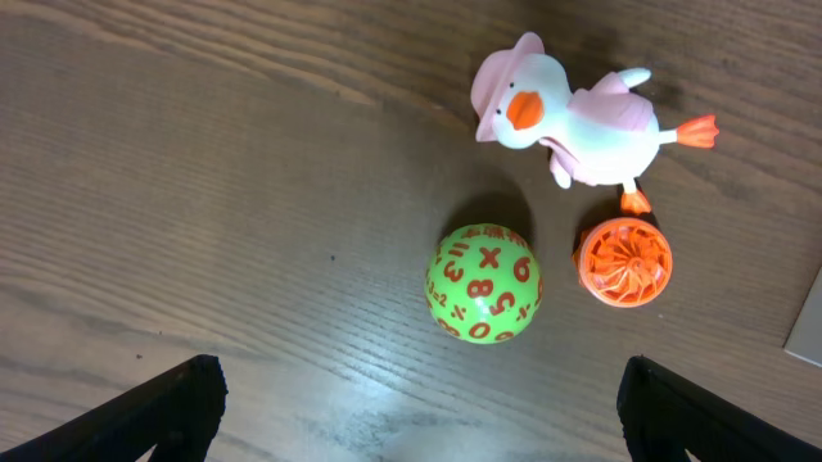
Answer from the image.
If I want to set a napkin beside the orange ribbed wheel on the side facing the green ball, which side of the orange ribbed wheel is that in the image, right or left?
left
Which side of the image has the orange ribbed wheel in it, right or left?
right
